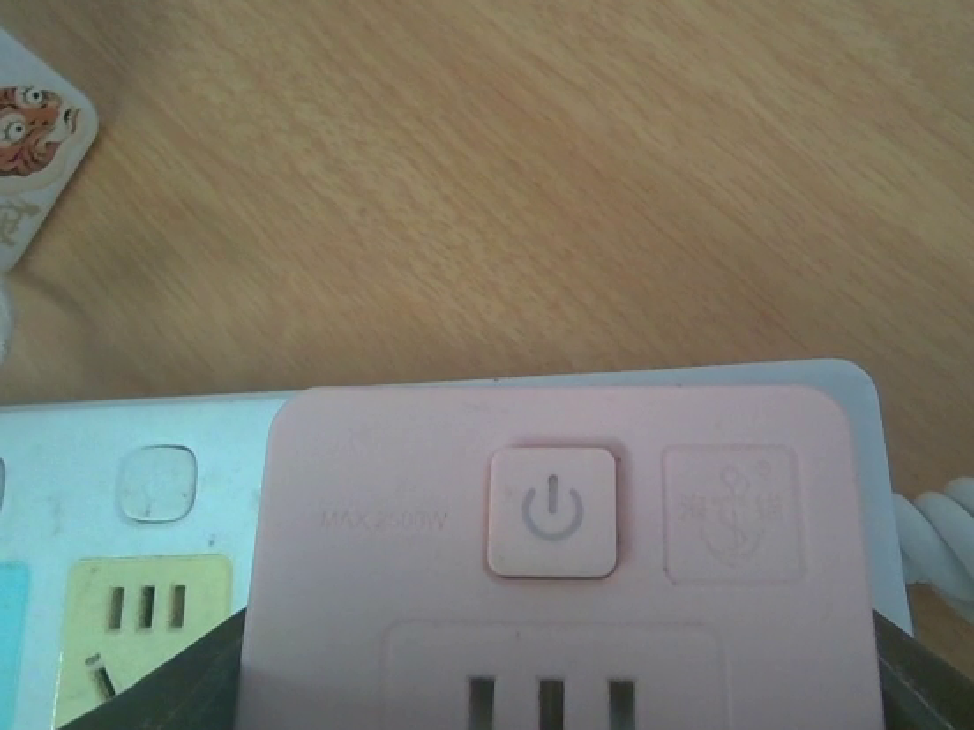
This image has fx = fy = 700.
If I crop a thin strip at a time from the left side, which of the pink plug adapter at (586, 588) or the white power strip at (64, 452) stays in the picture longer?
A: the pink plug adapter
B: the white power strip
A
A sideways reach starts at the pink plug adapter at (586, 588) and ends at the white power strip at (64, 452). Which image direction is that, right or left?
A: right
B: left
B
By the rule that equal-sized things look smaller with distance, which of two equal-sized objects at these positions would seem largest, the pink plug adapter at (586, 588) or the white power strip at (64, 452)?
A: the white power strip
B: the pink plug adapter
B
